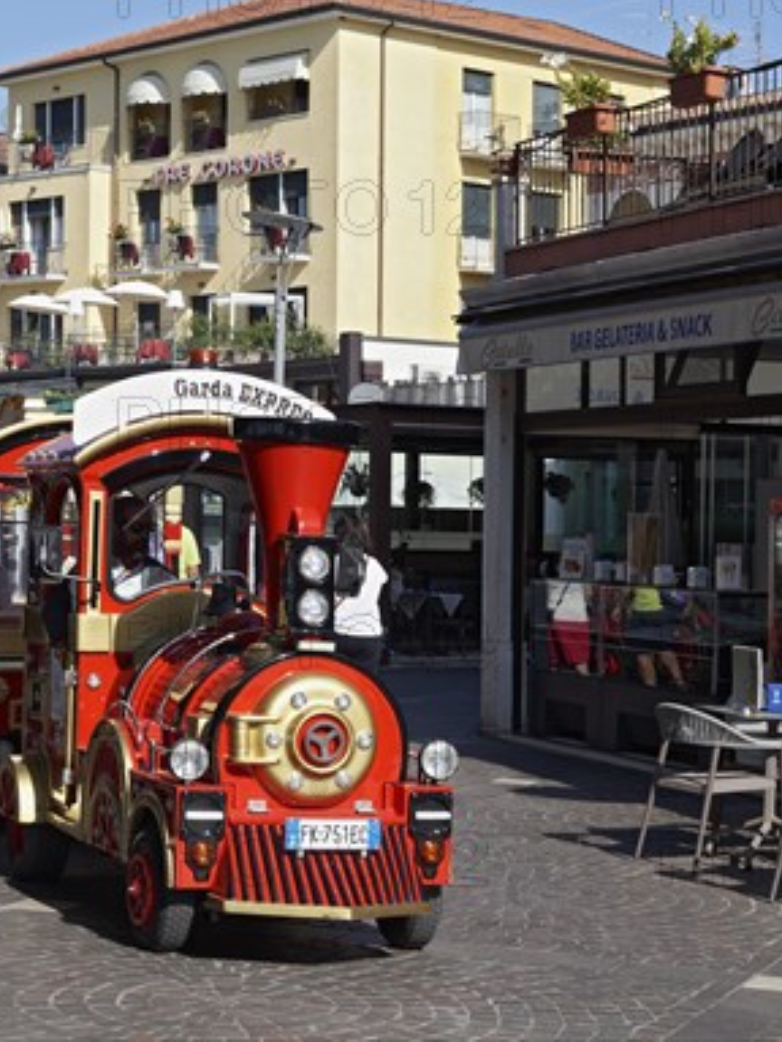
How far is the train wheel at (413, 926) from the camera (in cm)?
1055.5
